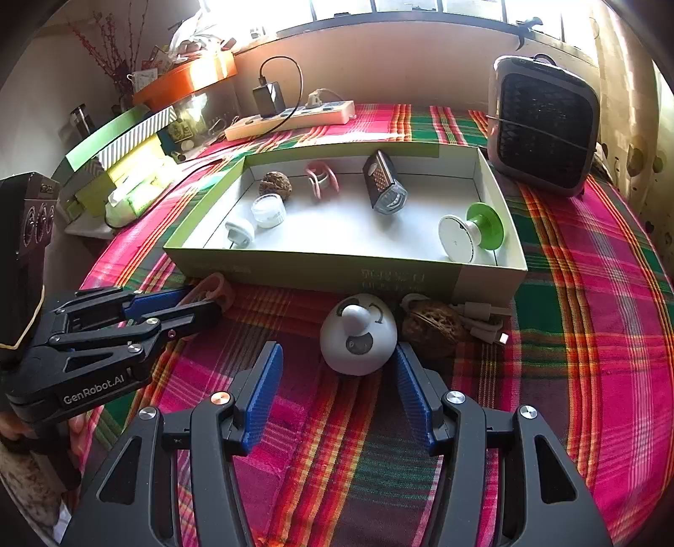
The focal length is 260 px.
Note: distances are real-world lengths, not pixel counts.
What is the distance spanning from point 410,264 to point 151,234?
308 millimetres

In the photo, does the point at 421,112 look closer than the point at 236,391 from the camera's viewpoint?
No

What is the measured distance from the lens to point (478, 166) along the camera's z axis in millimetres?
186

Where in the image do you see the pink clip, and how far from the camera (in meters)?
[217,286], 0.165 meters

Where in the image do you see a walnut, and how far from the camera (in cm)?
(434, 326), 11.1 cm

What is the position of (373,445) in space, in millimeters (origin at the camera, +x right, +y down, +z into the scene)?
(18, 76, 102)

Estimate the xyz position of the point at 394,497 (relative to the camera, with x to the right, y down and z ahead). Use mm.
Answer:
(27, 96, 84)

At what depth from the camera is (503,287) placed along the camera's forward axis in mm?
112

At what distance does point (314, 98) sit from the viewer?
1.239 feet

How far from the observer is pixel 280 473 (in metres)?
0.098

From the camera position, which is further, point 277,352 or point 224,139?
point 224,139

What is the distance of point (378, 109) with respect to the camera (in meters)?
0.401

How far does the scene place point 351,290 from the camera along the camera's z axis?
0.147 metres

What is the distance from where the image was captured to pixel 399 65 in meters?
0.391

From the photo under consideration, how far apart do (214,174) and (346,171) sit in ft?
0.698

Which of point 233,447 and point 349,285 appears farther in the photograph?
point 349,285

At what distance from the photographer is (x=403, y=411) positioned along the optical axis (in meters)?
0.110

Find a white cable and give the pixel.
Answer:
(485,326)

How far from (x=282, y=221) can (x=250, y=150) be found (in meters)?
0.240

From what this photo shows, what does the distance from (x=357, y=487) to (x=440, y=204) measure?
0.202 metres
